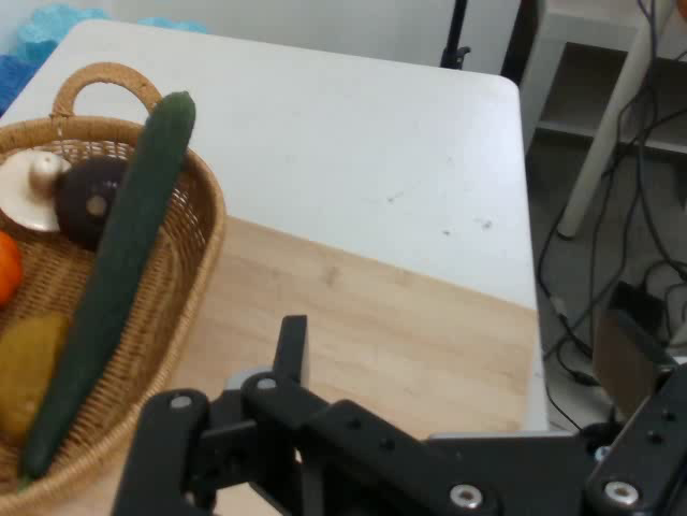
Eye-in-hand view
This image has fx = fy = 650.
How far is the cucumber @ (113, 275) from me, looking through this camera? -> ~18.5 inches.
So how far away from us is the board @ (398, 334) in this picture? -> ~22.3 inches.
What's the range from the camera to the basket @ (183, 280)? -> ~22.5 inches.
